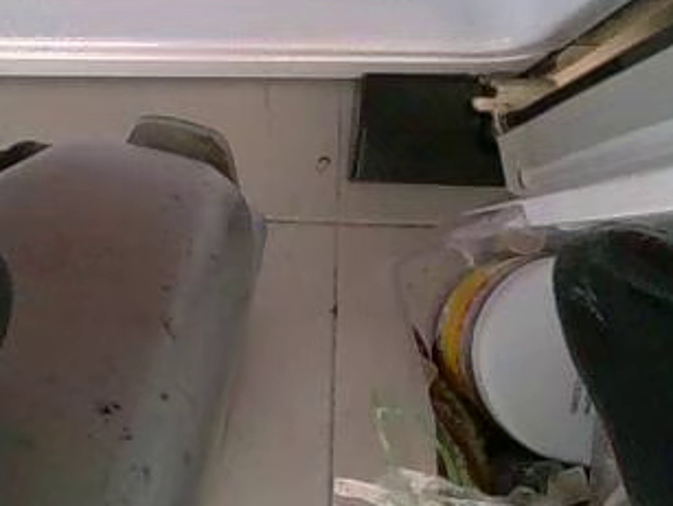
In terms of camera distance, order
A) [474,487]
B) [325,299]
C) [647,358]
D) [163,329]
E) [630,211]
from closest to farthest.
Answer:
[647,358]
[163,329]
[630,211]
[474,487]
[325,299]

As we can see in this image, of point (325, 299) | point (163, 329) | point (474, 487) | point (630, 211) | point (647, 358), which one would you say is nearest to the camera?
point (647, 358)

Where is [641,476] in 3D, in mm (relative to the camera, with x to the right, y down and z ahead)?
(30, 22, 94)

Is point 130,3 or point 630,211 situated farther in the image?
point 130,3

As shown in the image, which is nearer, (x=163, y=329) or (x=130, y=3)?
(x=163, y=329)

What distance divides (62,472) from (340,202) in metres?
0.450

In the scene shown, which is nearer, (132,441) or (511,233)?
(132,441)

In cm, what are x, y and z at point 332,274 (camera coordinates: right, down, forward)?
(-0.4, 1.3, 55.8)

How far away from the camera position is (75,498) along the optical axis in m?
0.101

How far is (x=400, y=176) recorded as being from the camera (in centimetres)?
53.8

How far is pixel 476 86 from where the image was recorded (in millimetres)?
478

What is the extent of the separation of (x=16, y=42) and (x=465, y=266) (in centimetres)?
28.1

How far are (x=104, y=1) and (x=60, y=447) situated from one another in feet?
1.146

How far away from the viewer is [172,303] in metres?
0.141

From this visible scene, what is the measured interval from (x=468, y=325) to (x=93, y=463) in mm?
308

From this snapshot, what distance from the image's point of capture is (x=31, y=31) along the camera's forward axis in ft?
1.363

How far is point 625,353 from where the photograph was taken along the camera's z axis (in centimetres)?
9.5

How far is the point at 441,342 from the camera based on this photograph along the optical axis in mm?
440

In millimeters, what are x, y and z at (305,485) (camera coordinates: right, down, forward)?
(-21, 150, 584)

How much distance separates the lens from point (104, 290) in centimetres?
13.5

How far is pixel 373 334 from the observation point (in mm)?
568

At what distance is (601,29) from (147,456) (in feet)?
0.995

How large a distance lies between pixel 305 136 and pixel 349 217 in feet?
0.189
